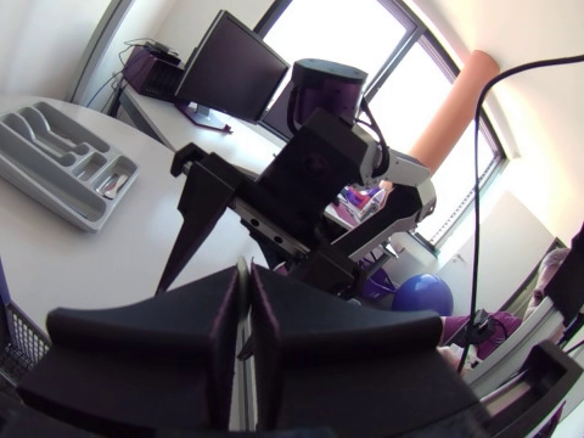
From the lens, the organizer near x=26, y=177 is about 29 cm away.
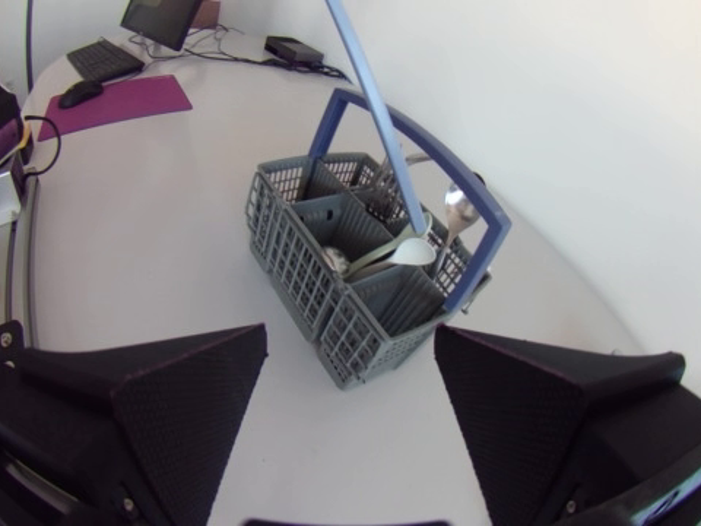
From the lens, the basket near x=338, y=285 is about 25 cm away.
